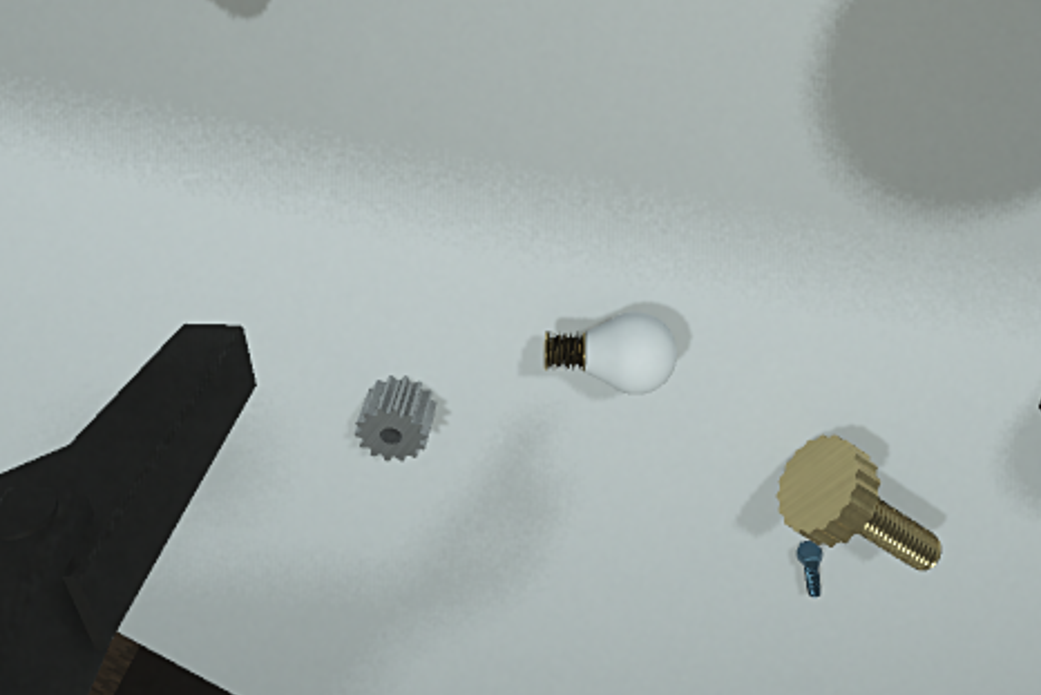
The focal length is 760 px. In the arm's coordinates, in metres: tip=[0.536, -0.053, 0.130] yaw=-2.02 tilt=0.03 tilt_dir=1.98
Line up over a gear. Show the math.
Gear: pixel (396, 419)
Where the gripper would land: (620, 29)
Error right in the picture: about -0.073 m
Error up in the picture: about -0.136 m
Picture right, in the arm's axes = (cos(yaw), sin(yaw)) = (cos(-2.02), sin(-2.02)) = (-0.434, -0.901)
Picture up, in the arm's axes = (-sin(yaw), cos(yaw)) = (0.901, -0.434)
Move = error right * picture right + error up * picture up = -0.073 * (-0.434, -0.901) + (-0.136) * (0.901, -0.434) = (-0.091, 0.125) m
Target = tip + move = (0.536, -0.053) + (-0.091, 0.125) = (0.445, 0.072) m
Distance to move = sqrt((-0.091)^2 + 0.125^2) = 0.155 m
Lined up before the move (within 0.02 m)? 0.155 >= 0.02, so no
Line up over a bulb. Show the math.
Bulb: pixel (619, 351)
Where the gripper would land: (620, 29)
Error right in the picture: about 0.005 m
Error up in the picture: about -0.098 m
Picture right, in the arm's axes = (cos(yaw), sin(yaw)) = (cos(-2.02), sin(-2.02)) = (-0.434, -0.901)
Picture up, in the arm's axes = (-sin(yaw), cos(yaw)) = (0.901, -0.434)
Move = error right * picture right + error up * picture up = 0.005 * (-0.434, -0.901) + (-0.098) * (0.901, -0.434) = (-0.090, 0.038) m
Target = tip + move = (0.536, -0.053) + (-0.090, 0.038) = (0.446, -0.015) m
Distance to move = sqrt((-0.090)^2 + 0.038^2) = 0.098 m
Lined up before the move (within 0.02 m)? 0.098 >= 0.02, so no
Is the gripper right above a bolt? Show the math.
Bolt: pixel (845, 499)
Where the gripper would land: (620, 29)
Error right in the picture: about 0.086 m
Error up in the picture: about -0.151 m
Picture right, in the arm's axes = (cos(yaw), sin(yaw)) = (cos(-2.02), sin(-2.02)) = (-0.434, -0.901)
Picture up, in the arm's axes = (-sin(yaw), cos(yaw)) = (0.901, -0.434)
Move = error right * picture right + error up * picture up = 0.086 * (-0.434, -0.901) + (-0.151) * (0.901, -0.434) = (-0.173, -0.012) m
Target = tip + move = (0.536, -0.053) + (-0.173, -0.012) = (0.363, -0.065) m
Distance to move = sqrt((-0.173)^2 + (-0.012)^2) = 0.173 m
Lined up (within 0.02 m)? 0.173 >= 0.02, so no
